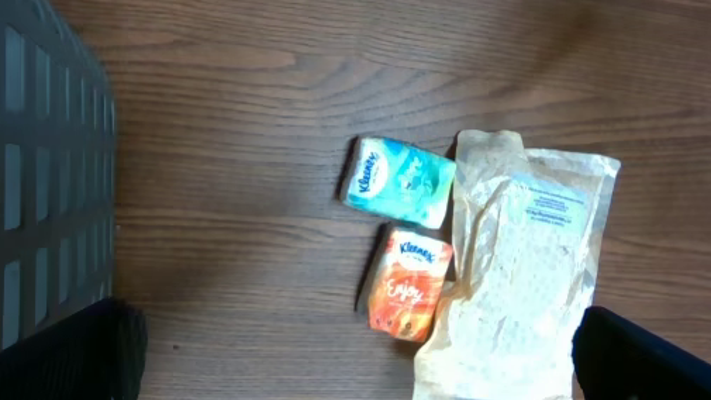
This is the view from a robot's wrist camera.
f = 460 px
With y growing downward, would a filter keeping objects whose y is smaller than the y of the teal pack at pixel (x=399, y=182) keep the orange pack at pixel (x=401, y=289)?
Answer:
no
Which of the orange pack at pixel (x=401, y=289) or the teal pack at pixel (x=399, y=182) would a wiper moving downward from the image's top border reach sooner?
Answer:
the teal pack
